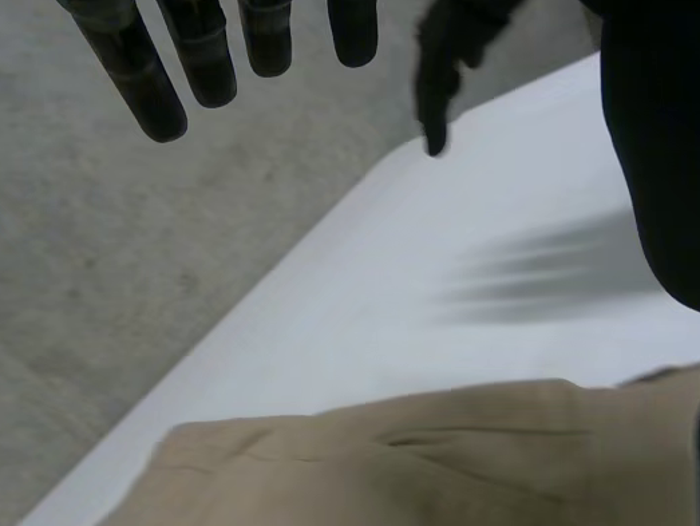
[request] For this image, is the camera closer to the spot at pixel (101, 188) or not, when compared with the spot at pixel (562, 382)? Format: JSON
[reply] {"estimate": false}
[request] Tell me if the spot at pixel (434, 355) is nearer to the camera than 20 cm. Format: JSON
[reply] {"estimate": false}
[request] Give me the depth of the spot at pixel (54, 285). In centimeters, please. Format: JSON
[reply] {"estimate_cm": 62.5}
